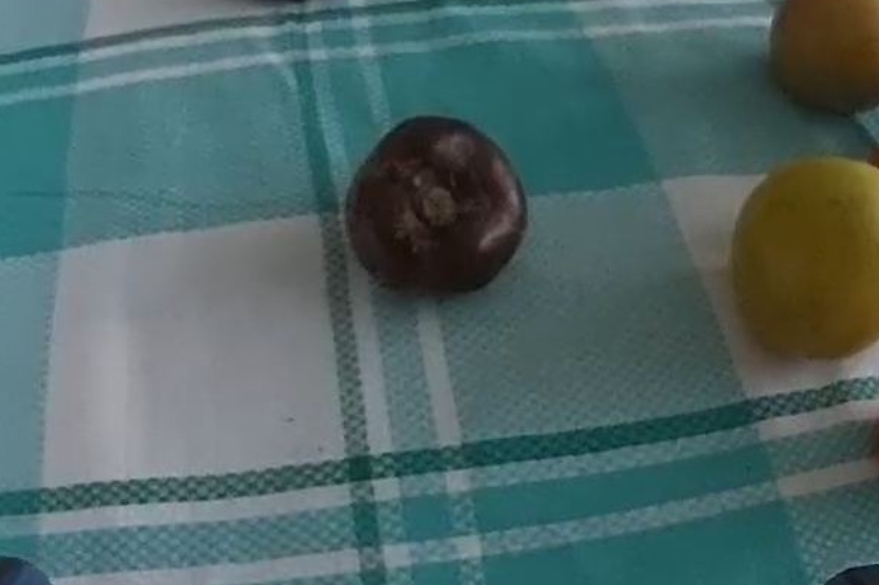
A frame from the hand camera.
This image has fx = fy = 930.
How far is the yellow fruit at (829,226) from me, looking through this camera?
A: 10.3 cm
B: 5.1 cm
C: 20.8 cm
C
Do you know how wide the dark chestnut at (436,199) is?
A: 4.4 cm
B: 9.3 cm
A
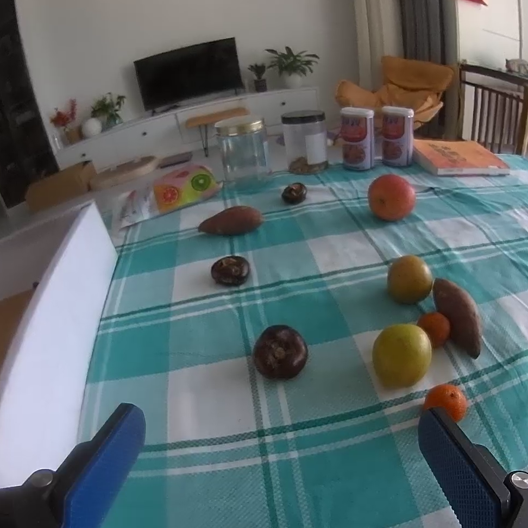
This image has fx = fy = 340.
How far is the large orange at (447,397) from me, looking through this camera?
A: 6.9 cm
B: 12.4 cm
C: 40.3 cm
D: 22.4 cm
D
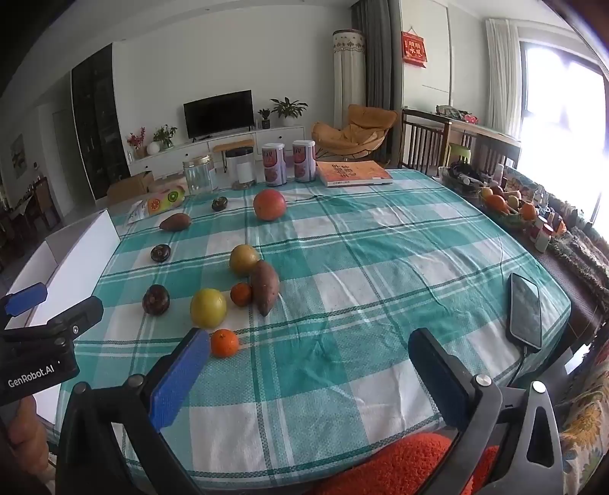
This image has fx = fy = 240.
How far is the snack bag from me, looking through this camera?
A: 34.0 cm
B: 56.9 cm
B
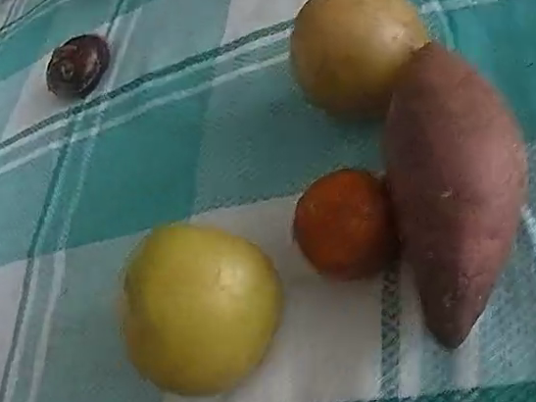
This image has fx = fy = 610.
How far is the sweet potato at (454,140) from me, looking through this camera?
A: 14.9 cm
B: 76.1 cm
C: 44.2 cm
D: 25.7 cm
A
